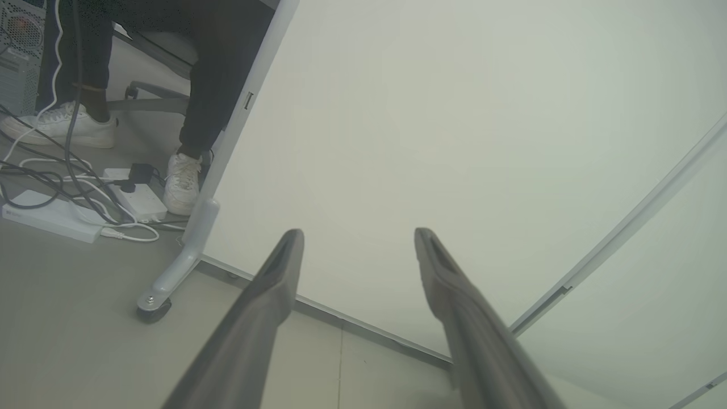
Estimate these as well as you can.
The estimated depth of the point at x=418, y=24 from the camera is 0.521 m.
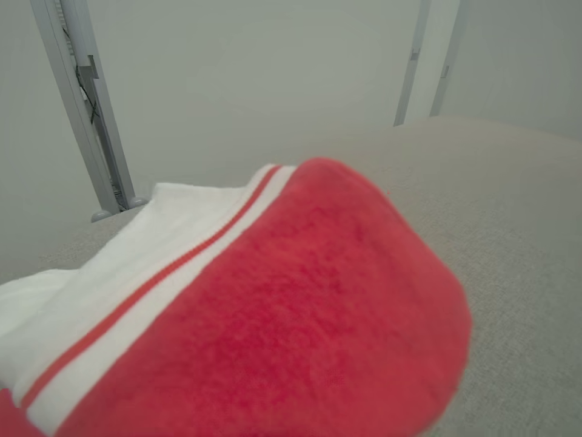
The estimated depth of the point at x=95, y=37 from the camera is 0.472 m.
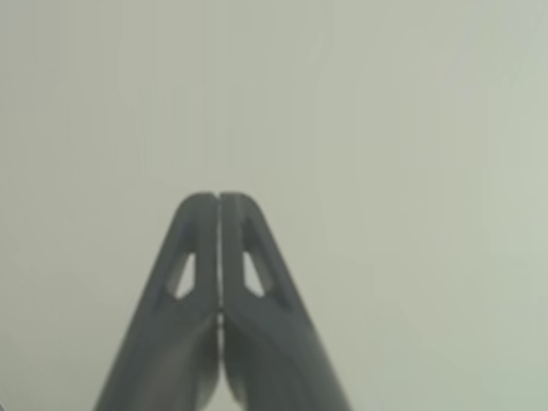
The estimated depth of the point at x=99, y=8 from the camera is 0.614 m.
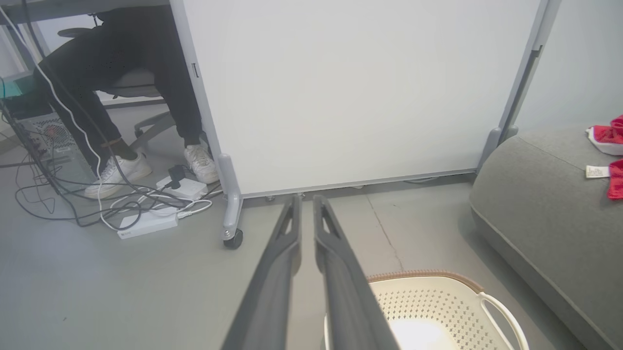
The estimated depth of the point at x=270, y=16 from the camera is 0.574 m.
